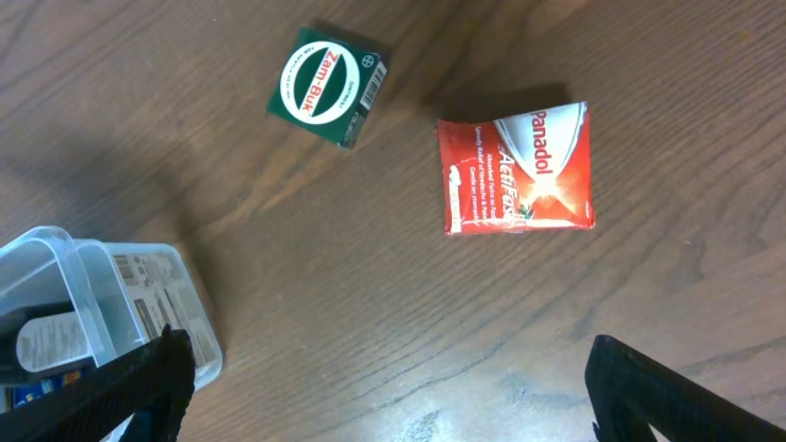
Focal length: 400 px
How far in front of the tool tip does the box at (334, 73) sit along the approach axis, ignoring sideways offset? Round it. 20 centimeters forward.
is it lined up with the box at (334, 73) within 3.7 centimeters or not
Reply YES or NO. NO.
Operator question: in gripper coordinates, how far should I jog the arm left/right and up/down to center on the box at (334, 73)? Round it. 4 centimeters left, 5 centimeters up.
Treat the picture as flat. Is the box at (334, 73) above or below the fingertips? Above.
